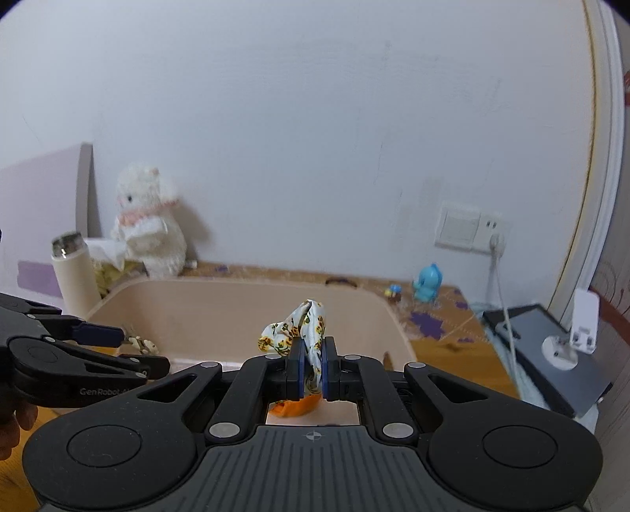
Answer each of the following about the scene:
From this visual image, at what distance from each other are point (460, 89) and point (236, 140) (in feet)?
1.439

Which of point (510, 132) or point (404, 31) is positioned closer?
point (404, 31)

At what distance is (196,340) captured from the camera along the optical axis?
1.108 ft

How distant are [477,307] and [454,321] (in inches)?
7.14

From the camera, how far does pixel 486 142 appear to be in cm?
46.1

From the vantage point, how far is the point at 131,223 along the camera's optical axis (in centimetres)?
46.2

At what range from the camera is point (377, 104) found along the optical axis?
0.454m

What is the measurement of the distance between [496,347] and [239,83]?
0.706 metres

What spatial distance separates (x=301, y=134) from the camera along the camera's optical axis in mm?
490

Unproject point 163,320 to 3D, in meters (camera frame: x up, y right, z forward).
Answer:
(-0.053, -0.184, 0.323)

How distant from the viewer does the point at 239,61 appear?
0.425 m

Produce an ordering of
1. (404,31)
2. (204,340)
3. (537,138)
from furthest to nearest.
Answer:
(537,138) > (404,31) > (204,340)

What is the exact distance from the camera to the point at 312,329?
13.7 centimetres

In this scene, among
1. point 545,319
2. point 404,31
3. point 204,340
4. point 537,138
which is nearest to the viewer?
point 204,340

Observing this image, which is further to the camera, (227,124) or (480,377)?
(227,124)

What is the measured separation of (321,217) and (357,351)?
31.0cm

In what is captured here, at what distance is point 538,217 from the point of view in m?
0.515

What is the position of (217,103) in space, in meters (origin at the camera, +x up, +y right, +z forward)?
(0.327, -0.183, 0.466)

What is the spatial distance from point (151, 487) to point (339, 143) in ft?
1.775

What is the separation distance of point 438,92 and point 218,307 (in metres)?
0.514

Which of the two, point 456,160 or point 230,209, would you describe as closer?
point 456,160

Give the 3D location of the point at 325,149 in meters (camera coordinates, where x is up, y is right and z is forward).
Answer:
(0.231, 0.019, 0.501)

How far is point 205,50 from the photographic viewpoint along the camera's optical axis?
0.411 m
